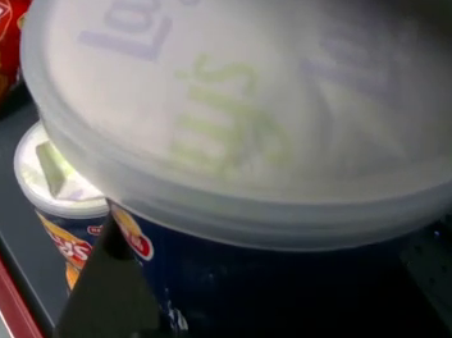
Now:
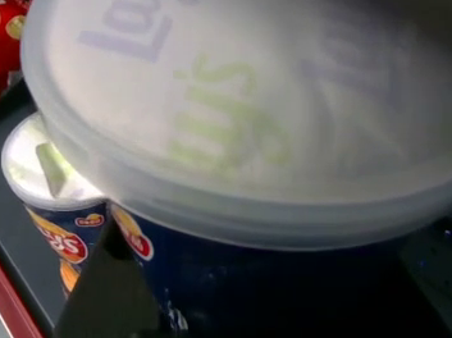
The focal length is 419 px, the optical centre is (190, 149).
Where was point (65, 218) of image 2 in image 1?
[77, 225]
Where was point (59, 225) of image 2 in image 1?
[70, 232]
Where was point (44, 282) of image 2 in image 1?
[44, 280]
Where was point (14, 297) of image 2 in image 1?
[17, 297]
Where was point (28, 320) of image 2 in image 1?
[30, 321]
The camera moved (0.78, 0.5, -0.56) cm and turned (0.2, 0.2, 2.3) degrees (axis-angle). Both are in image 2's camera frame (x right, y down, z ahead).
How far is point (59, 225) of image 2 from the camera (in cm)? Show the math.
Match in image 1: (70, 232)
Lens distortion: small
Corrected for the turn = (70, 232) rotated by (-0.2, -0.2, -2.3) degrees = (72, 238)
Parallax in x = 72 - 59 = 13 px
Pixels from centre = 72 - 190 = -118 px
Depth = (focal length * move right - pixels from centre * move ahead) / parallax = (419 * 0.78 - (-118) * (-0.56)) / 13 = (326.82 - 66.08) / 13 = 260.74 / 13 = 20.1 cm
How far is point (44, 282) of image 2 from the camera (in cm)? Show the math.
Match in image 1: (44, 280)
Lens distortion: small
Corrected for the turn = (44, 280) rotated by (-0.2, -0.2, -2.3) degrees = (48, 288)
Parallax in y = 288 - 282 = 6 px, too small to triangulate
Depth by eye ≈ 38.0 cm
